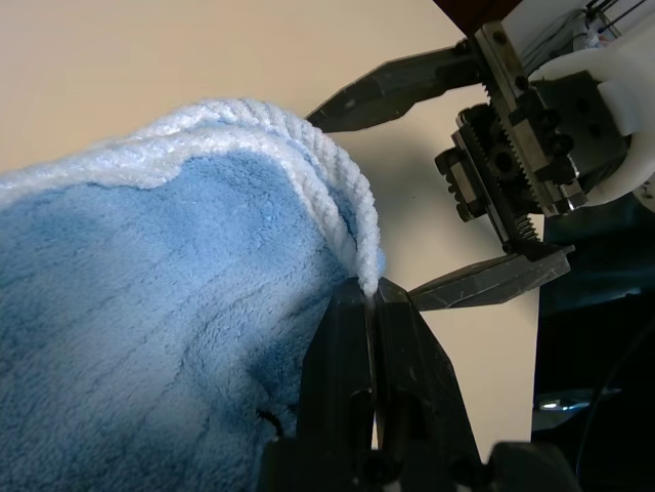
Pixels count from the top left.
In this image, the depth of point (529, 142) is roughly 6.0 in.
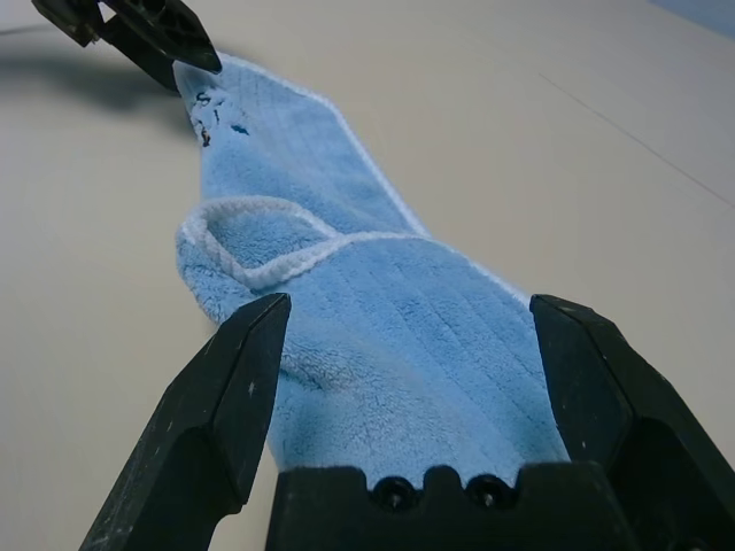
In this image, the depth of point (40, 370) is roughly 6.7 in.
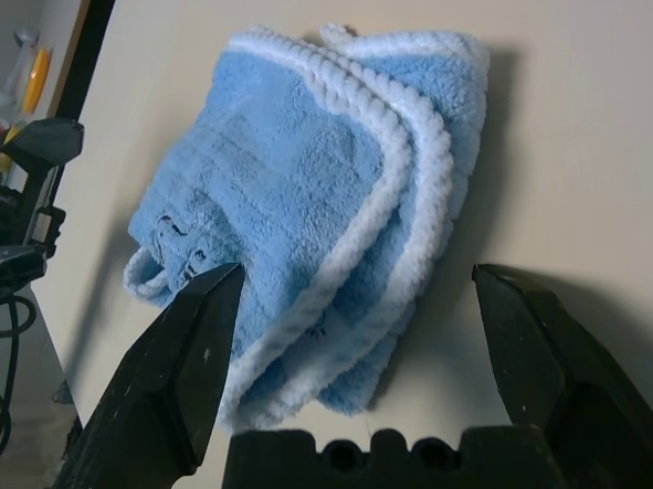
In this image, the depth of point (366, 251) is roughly 4.6 in.
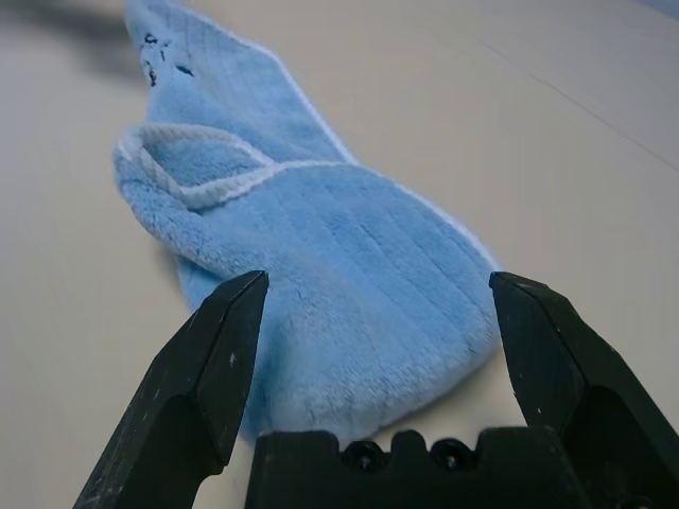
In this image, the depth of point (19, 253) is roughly 7.0 in.
